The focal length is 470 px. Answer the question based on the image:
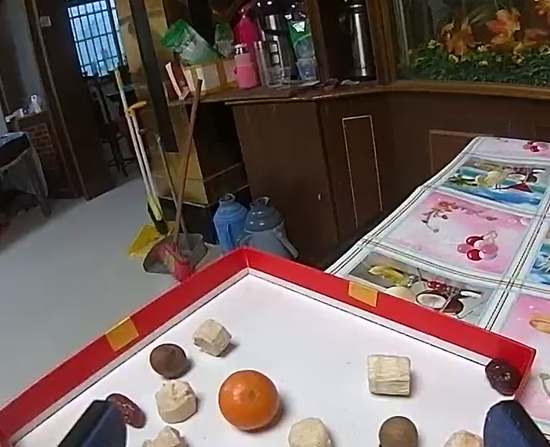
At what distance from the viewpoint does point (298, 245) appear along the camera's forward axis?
6.161 ft

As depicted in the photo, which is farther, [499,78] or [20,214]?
[20,214]

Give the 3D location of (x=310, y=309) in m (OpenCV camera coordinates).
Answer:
(0.028, 0.068, 0.362)

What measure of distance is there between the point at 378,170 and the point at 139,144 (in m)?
1.317

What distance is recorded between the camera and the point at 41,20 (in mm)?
3071

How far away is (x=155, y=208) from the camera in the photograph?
2474 millimetres

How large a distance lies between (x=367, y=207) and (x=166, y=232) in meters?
1.196

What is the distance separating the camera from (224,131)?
224.5 cm

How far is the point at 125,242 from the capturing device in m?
2.645

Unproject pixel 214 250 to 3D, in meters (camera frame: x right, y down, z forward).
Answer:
(-0.302, 0.130, 2.296)

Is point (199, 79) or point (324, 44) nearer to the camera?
point (324, 44)

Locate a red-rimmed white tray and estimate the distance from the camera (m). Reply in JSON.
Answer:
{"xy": [498, 345], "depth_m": 0.268}

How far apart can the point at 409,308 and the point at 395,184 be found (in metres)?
1.394

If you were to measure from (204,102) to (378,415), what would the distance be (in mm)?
2013

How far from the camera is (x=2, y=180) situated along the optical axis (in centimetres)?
381.2

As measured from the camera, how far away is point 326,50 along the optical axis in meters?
1.596

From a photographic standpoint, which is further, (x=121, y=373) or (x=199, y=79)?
(x=199, y=79)

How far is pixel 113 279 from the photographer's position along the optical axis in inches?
88.78
